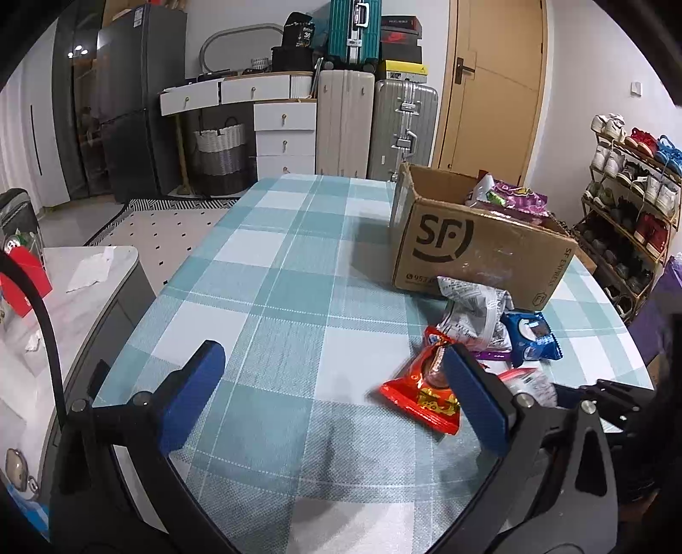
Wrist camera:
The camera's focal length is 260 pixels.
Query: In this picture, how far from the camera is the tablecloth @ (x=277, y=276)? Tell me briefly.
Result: Measured from the camera, the tablecloth @ (x=277, y=276) is 32.4 cm away.
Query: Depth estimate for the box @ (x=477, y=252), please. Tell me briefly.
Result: Looking through the camera, the box @ (x=477, y=252) is about 25.4 cm away.
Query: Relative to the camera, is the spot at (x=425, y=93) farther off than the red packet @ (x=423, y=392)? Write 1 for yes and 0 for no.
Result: 1
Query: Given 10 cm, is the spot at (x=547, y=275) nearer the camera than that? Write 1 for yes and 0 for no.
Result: 0
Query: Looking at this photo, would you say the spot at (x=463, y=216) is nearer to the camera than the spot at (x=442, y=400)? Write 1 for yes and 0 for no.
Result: 0
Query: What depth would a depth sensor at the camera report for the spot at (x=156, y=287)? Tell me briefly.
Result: The camera is separated from the spot at (x=156, y=287) by 103.9 cm.
